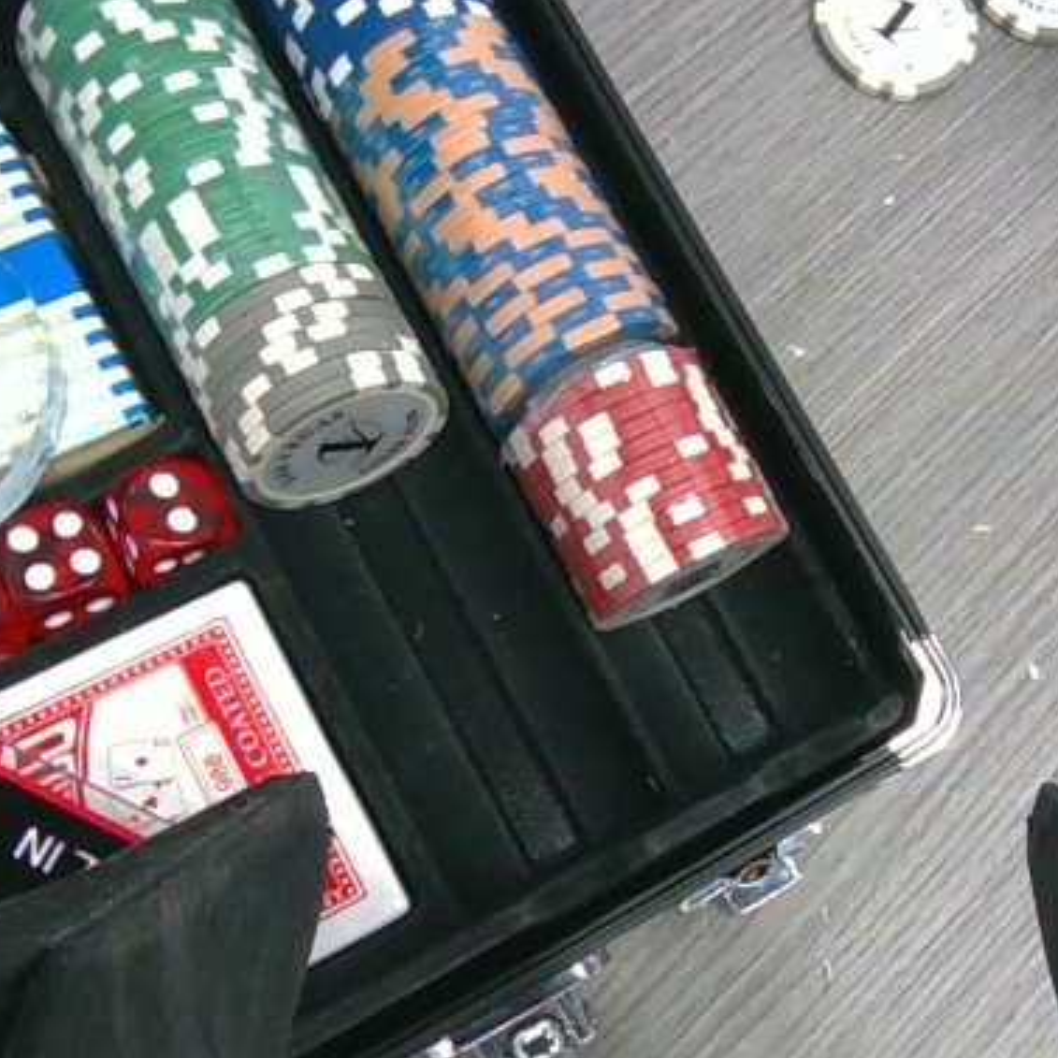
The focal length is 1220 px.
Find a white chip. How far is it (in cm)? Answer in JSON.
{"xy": [921, 54], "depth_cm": 28.3}
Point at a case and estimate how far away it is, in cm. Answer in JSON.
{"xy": [601, 775], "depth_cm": 22.8}
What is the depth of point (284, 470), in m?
0.211
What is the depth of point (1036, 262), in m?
0.282
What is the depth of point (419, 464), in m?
0.236
